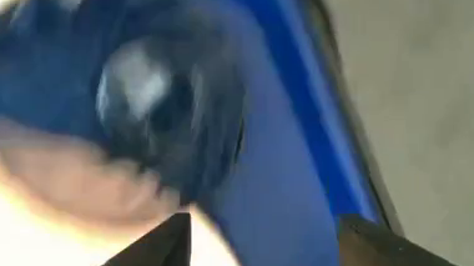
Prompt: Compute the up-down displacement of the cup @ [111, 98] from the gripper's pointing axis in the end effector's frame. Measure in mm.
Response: 11 millimetres up

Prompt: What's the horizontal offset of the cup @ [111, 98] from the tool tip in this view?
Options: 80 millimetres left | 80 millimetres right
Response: 80 millimetres left

